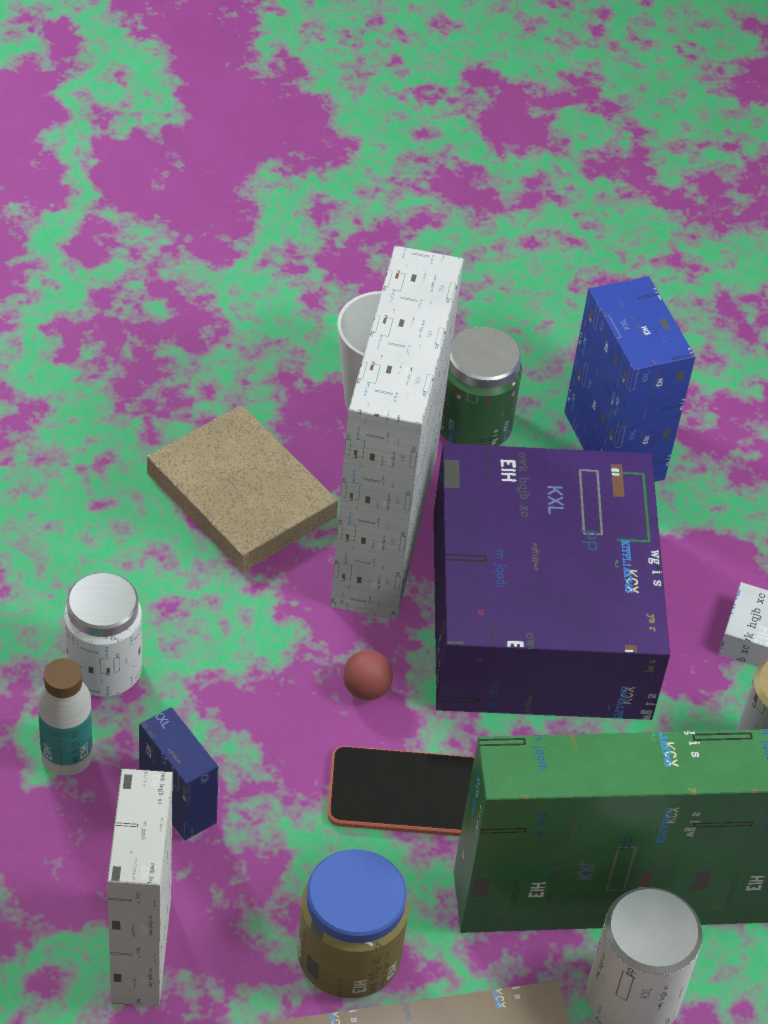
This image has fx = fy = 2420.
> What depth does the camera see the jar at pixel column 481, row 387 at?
Approximately 2.19 meters
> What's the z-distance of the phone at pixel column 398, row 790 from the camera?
Approximately 2.00 meters
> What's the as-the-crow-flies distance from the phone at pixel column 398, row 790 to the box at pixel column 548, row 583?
Approximately 0.22 meters
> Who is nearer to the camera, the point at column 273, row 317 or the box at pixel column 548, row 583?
The box at pixel column 548, row 583
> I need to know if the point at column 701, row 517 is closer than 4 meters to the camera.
Yes
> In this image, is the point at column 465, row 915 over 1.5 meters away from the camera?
Yes
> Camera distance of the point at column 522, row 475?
Approximately 2.12 meters
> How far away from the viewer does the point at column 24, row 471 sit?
Approximately 2.20 meters
